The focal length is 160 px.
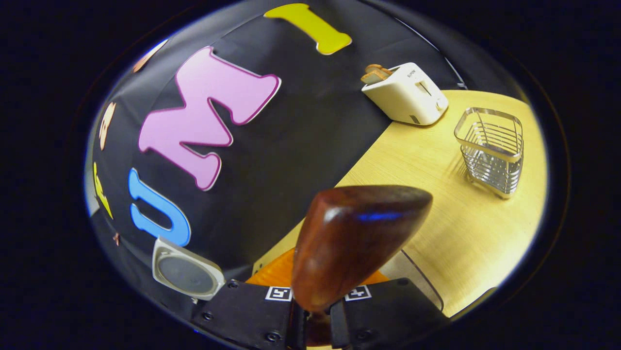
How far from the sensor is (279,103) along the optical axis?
1.044 feet

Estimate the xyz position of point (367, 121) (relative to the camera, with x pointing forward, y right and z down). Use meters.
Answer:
(0.430, 0.173, -0.207)

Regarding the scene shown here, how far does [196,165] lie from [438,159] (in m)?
0.539

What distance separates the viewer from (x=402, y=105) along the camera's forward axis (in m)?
0.282

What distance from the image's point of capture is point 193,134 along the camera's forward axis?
267mm

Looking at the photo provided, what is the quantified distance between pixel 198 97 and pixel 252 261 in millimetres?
717

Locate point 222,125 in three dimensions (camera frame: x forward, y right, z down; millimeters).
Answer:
(286, -198, -138)

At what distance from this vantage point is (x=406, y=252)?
0.194 m

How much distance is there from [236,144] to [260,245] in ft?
1.442

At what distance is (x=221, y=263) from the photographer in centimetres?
50.2

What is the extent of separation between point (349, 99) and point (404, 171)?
270 mm

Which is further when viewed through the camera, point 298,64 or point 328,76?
point 328,76

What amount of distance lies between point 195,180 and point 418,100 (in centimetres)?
56.8

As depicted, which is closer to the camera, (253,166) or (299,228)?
(253,166)

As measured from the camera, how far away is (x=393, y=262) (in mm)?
201

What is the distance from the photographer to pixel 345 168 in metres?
0.488

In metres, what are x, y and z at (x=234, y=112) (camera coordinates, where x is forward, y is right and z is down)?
(0.281, -0.170, -0.169)

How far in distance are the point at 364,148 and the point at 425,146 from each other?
0.216 metres

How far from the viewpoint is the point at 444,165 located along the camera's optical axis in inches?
8.51

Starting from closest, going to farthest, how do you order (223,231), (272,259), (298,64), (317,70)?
(298,64), (317,70), (223,231), (272,259)

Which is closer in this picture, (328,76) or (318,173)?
(328,76)

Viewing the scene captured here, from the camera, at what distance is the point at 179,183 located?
30.3 centimetres

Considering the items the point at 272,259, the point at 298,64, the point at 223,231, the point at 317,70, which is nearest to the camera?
the point at 298,64
